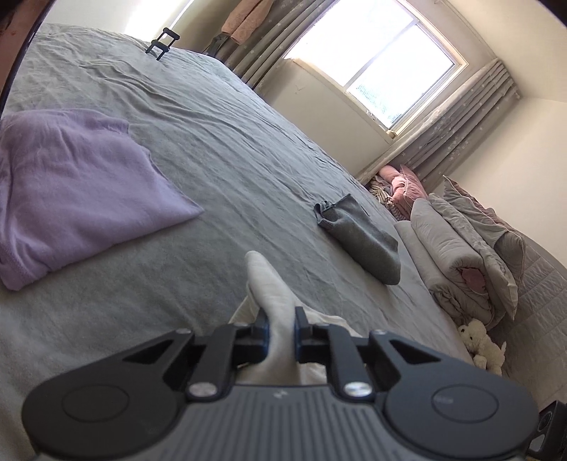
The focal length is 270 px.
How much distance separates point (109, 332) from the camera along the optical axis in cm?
12.4

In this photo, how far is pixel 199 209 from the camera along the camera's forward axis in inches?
9.76

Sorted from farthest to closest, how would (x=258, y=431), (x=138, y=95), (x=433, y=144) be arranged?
(x=433, y=144) > (x=138, y=95) > (x=258, y=431)

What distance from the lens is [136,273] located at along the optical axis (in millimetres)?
164

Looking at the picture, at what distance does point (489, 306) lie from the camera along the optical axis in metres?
0.912

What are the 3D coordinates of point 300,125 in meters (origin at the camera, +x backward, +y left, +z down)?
(-2.390, -0.199, -1.219)

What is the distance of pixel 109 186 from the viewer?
17.6cm

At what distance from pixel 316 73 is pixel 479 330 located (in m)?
2.443

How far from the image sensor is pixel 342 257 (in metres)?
0.468

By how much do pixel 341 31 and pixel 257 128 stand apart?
2232mm

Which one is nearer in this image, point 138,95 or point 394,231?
point 138,95

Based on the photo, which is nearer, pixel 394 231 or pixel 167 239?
pixel 167 239

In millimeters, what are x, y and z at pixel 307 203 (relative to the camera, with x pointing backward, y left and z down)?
(-541, -57, -95)

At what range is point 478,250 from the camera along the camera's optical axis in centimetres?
85.0

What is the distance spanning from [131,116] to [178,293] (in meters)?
0.284

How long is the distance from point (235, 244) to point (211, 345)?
191 millimetres

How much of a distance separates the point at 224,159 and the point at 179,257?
0.250m

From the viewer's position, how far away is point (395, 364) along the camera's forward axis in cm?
6.9

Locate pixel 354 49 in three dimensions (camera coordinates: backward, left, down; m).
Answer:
(-2.001, -0.744, -1.986)

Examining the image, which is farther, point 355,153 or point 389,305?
point 355,153

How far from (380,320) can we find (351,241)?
16.3 cm

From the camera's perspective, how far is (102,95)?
0.906 feet

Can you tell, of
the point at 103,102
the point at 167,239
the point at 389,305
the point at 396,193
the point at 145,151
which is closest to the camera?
the point at 167,239
